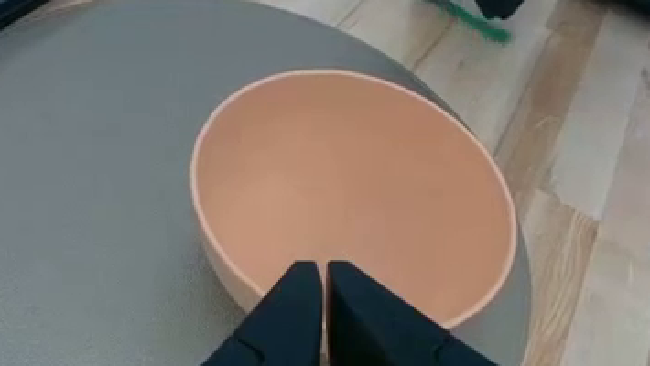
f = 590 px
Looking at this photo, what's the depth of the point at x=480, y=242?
around 27.8cm

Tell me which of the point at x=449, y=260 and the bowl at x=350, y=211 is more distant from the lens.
the bowl at x=350, y=211

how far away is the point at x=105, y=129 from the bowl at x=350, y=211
around 15.5cm

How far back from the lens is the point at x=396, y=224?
around 32.0cm

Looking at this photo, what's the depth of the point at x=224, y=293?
around 29.9cm

